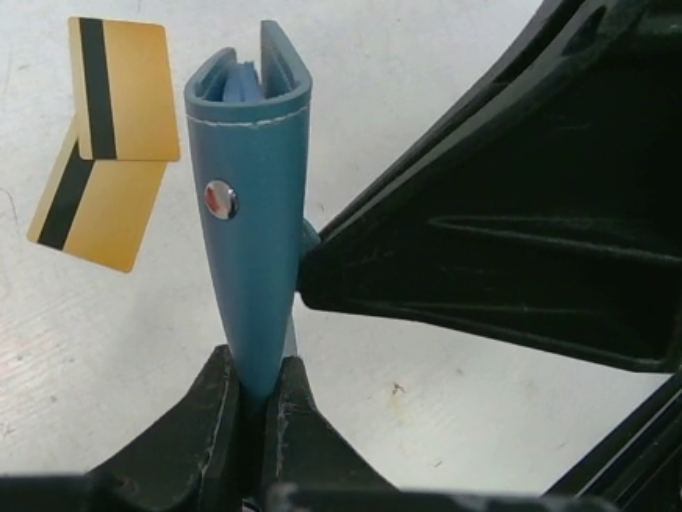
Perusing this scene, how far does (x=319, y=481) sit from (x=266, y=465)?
0.01 meters

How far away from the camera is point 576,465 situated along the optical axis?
40.4 cm

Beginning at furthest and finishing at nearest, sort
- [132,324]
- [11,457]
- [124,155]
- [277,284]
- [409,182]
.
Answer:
[124,155] → [132,324] → [11,457] → [409,182] → [277,284]

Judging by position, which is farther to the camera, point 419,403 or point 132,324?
point 419,403

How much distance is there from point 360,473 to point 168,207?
274 mm

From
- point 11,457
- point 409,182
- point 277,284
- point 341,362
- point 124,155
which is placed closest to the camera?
point 277,284

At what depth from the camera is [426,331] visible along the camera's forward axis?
381 mm

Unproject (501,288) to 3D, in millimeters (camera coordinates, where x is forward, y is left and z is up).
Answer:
(134, -34, -7)

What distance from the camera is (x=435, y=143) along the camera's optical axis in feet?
0.47

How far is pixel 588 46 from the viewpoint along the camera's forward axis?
0.349ft

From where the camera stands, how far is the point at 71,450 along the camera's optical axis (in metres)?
0.27

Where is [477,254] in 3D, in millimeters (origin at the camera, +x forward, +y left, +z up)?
(132, -28, 0)

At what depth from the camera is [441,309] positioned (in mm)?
140

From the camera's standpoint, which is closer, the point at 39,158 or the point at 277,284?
the point at 277,284

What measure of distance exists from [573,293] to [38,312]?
0.25 m

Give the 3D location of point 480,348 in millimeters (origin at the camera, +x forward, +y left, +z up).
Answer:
(395, -88, -59)

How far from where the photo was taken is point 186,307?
31.8 cm

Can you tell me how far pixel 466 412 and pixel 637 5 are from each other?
30.9 centimetres

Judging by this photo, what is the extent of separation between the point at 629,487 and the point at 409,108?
28.9 centimetres

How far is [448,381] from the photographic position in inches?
14.86

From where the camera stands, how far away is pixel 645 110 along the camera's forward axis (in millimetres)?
112

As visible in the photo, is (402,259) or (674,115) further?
(402,259)
